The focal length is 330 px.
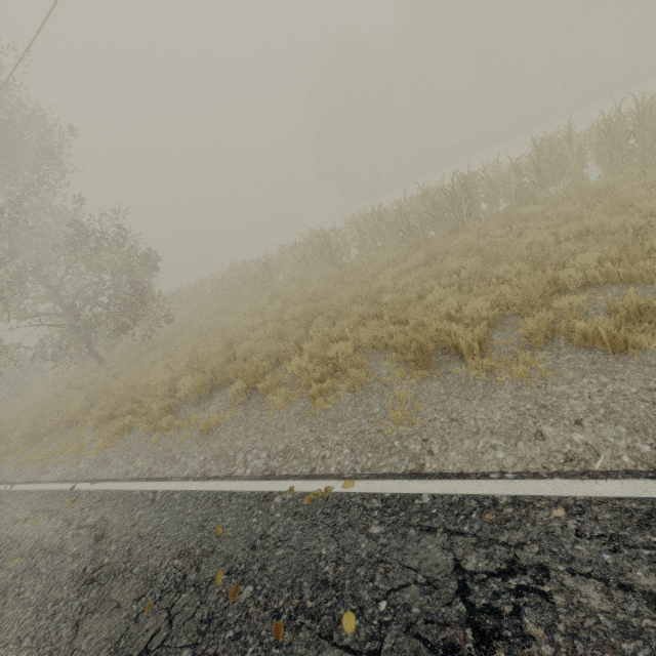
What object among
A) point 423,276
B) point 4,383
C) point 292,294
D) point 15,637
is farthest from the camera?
point 4,383

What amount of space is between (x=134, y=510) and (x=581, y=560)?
5776 mm

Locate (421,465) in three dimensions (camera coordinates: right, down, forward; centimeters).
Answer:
(108, 158, 376)

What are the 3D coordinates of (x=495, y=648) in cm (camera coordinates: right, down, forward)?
(108, 207, 212)

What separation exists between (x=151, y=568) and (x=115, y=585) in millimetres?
479

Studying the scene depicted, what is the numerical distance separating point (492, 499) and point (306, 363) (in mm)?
4481

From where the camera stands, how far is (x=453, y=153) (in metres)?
31.6

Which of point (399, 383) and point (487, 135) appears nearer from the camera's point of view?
point (399, 383)

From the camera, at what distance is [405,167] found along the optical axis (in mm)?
34312

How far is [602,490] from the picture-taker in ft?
8.77

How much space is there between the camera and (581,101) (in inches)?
1051

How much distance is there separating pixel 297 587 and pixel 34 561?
4971 millimetres

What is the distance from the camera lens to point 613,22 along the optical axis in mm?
28109

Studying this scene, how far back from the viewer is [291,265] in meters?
16.5

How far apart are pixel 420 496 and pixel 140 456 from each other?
6.38 meters

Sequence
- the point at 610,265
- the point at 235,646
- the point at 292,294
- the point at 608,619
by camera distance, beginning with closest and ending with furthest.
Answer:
the point at 608,619 → the point at 235,646 → the point at 610,265 → the point at 292,294

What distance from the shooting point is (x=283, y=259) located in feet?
61.0

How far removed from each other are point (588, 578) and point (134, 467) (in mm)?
7421

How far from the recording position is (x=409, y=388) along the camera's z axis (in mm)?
5074

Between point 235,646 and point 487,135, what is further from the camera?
point 487,135

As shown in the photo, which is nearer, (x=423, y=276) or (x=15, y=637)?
(x=15, y=637)

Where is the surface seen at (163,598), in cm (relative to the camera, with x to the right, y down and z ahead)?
(-177, 290, 352)
